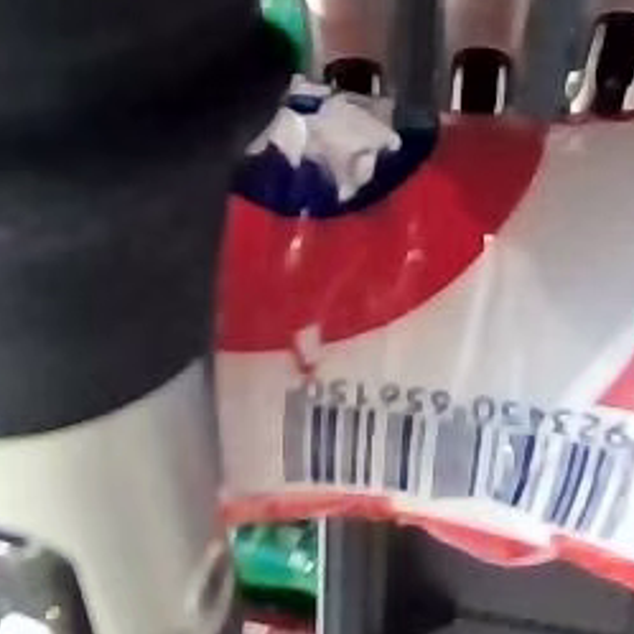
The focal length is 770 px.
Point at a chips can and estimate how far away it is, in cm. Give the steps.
Pixel: (523, 342)
Opposite edges: (509, 118), (509, 566)
Size in the image = 566 - 118 = 448 px
Real size ≈ 5.8 cm
Distance = focal length · real size / size in the image = 770 · 5.8 / 448 = 10.0 cm
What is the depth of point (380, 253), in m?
0.095
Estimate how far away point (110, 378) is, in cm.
6.8
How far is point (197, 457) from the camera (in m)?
0.080
